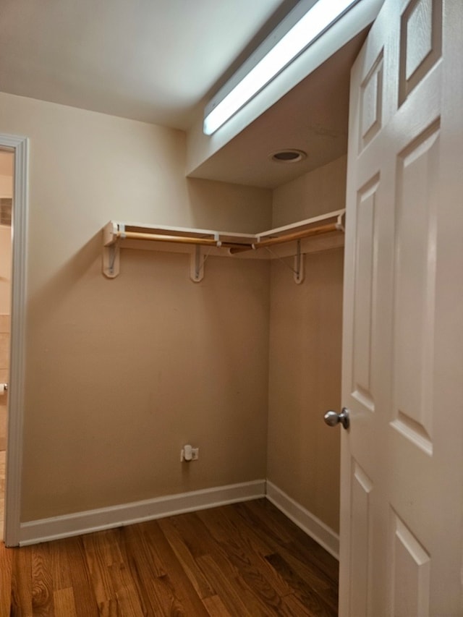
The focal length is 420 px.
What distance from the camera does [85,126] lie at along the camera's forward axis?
2.28 metres

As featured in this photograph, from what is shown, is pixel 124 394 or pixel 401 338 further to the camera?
pixel 124 394

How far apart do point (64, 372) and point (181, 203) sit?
118cm

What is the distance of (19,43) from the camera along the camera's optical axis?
1.69 metres

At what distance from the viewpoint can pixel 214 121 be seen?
1.99m

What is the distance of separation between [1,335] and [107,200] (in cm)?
196

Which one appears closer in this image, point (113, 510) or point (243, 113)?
point (243, 113)

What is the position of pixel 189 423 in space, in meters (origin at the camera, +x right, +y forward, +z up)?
(-0.26, 2.58, -0.70)

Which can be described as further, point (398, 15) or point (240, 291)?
point (240, 291)

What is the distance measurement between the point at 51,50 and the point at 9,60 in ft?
0.76

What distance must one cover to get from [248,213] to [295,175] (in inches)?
15.6

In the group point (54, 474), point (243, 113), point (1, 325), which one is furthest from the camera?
point (1, 325)

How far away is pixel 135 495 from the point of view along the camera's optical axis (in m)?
2.45

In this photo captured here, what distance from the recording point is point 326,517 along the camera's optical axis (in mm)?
2234

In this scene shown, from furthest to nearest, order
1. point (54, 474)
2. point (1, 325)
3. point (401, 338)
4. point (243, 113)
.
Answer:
point (1, 325), point (54, 474), point (243, 113), point (401, 338)

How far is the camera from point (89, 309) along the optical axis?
7.59ft

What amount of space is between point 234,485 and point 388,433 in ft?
6.39

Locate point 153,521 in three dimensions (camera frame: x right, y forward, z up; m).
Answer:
(-0.45, 2.44, -1.23)

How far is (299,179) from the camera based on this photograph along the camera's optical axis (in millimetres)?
2520

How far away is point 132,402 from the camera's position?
7.95 ft

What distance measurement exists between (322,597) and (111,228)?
1.99m

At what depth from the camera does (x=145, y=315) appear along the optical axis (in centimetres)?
244

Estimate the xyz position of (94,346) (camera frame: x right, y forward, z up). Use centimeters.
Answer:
(-76, 233, -21)
